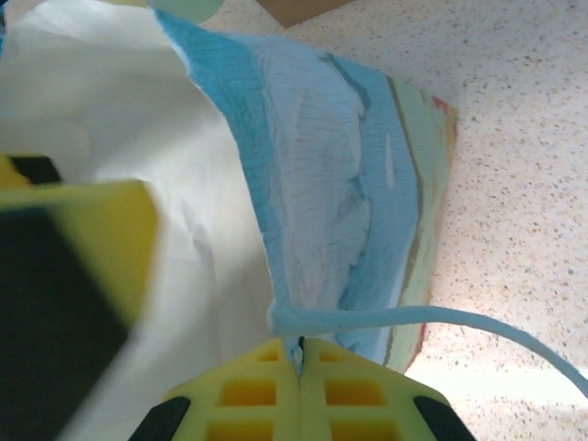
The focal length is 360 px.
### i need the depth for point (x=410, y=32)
0.328 m

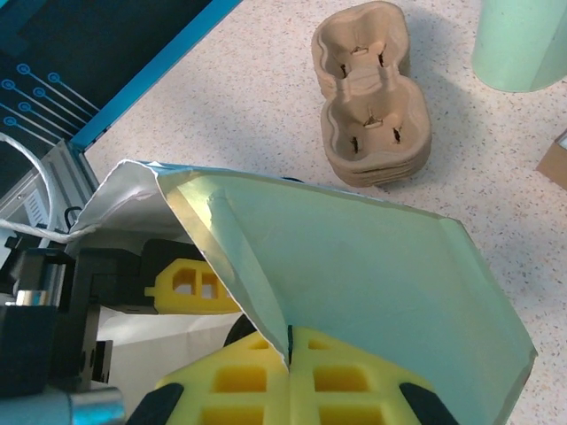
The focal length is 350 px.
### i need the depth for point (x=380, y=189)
0.412 m

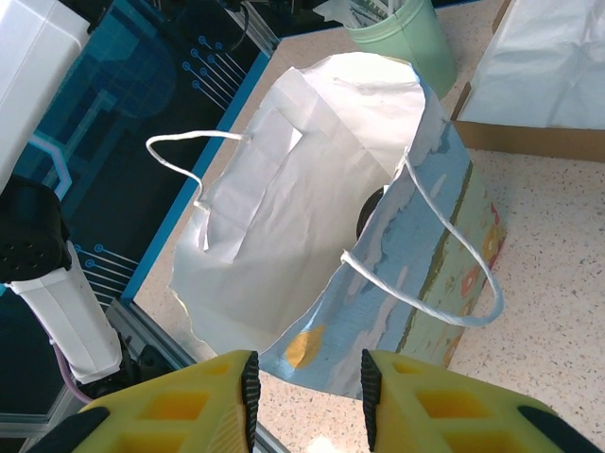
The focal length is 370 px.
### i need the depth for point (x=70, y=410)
0.759 m

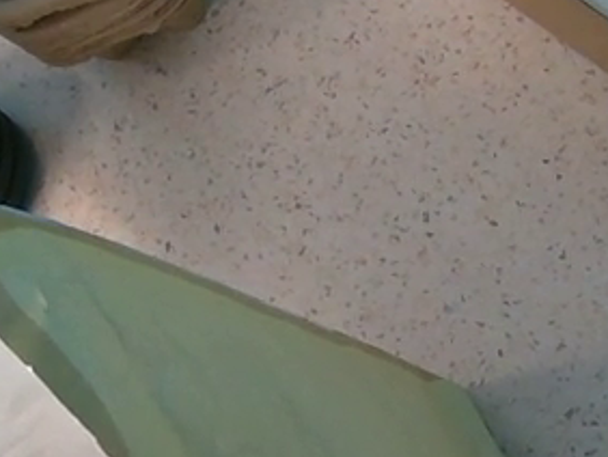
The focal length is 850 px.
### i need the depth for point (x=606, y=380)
0.312 m

